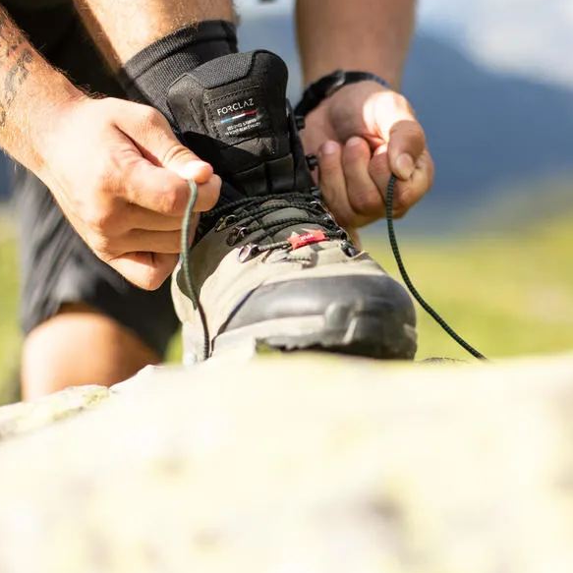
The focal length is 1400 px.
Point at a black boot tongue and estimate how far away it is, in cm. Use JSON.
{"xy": [240, 121], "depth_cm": 85.6}
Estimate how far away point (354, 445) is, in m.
0.619
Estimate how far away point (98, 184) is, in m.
0.763
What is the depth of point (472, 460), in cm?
60.3
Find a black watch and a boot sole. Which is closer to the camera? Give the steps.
Black watch: at (331, 87), depth ≈ 102.5 cm
Boot sole: at (330, 333), depth ≈ 76.1 cm
Comparison: 76.1 < 102.5
Answer: boot sole
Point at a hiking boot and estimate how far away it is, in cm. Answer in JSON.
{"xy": [271, 231], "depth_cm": 84.0}
